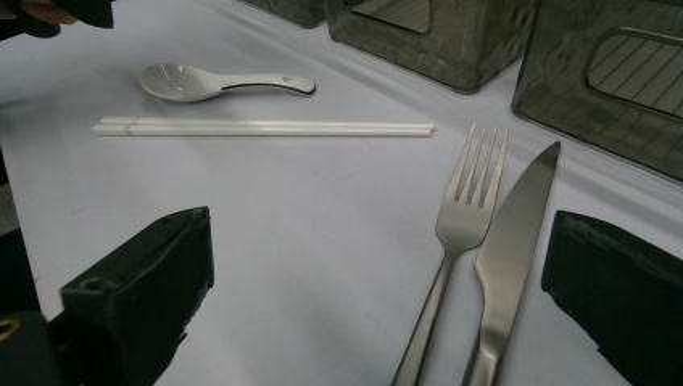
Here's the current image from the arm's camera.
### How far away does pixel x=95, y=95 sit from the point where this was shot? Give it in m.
Roughly 0.305 m.

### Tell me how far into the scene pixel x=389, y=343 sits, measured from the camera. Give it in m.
Looks like 0.137 m.

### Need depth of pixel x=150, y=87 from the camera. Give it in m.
It's about 0.264 m away.

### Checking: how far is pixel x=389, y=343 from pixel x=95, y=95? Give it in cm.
32.3 cm

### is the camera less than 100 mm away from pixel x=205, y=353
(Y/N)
N

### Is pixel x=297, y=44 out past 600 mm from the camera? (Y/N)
N

